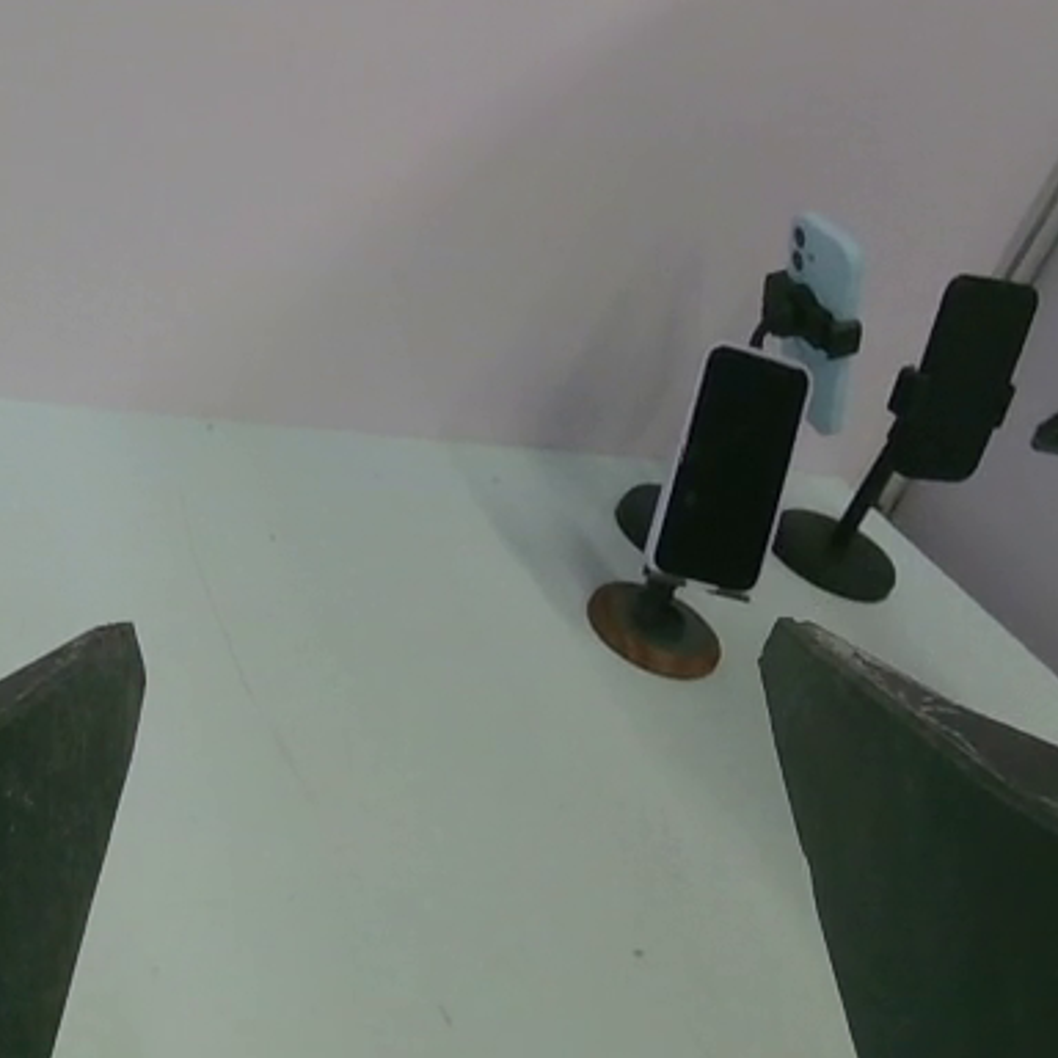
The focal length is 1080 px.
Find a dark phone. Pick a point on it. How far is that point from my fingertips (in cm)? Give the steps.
Where the fingertips would meet: pixel (447, 627), depth ≈ 14.9 cm
Dark phone: pixel (951, 406), depth ≈ 77.6 cm
Forward = object depth - fingertip depth = 77.6 - 14.9 = 62.7 cm
Right of the fingertips ≈ 35.7 cm
Down from the fingertips ≈ -8.5 cm
Distance = √(forward² + right² + down²) = √(62.7² + 35.7² + (-8.5)²) = 72.7 cm
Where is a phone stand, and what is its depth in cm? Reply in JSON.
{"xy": [637, 621], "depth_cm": 70.5}
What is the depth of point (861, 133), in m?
0.847
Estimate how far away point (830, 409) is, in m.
0.758
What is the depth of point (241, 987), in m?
0.410
